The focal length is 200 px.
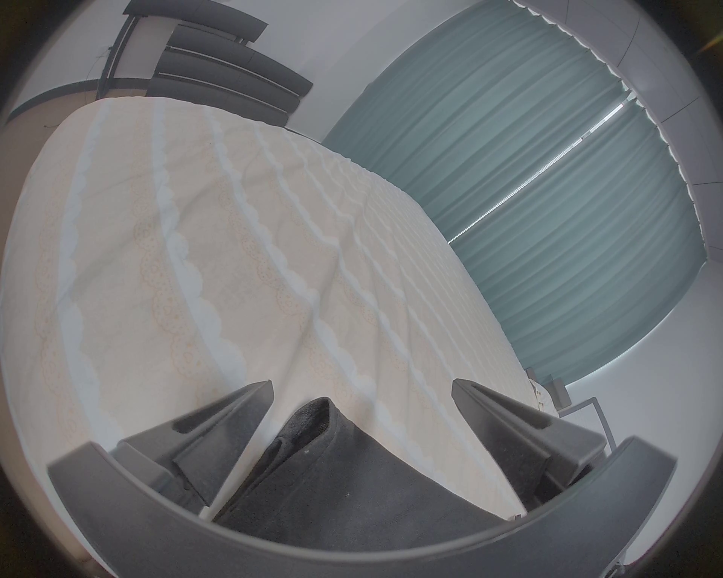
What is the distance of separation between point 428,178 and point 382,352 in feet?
5.26

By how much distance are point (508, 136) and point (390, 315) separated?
175.8 cm

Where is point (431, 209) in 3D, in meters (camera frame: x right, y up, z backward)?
(0.552, 0.628, -1.417)

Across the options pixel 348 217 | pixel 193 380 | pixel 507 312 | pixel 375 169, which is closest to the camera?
pixel 193 380

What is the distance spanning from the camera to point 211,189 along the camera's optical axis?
14.2 centimetres

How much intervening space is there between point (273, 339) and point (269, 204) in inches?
5.99

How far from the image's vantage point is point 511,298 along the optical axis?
128.6 cm

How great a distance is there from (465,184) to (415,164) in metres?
0.44

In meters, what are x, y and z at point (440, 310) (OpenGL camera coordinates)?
(0.155, -0.041, -0.367)

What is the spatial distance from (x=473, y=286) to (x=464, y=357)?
0.68 meters

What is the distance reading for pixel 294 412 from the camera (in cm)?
10.4

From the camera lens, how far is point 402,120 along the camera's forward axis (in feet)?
4.48

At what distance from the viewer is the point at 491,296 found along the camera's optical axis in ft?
4.44

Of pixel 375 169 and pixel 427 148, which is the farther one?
pixel 375 169

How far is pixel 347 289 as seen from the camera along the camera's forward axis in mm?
205

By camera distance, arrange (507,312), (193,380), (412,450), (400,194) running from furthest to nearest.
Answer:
(507,312), (400,194), (412,450), (193,380)

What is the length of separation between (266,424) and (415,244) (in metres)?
0.50

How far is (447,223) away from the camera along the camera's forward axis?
1386 mm

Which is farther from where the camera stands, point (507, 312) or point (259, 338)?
point (507, 312)

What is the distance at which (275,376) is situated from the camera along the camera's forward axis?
108 millimetres

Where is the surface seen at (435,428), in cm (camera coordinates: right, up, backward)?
(8.3, -15.7, -18.3)

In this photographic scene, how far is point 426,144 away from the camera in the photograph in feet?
4.35

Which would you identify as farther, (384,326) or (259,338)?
(384,326)
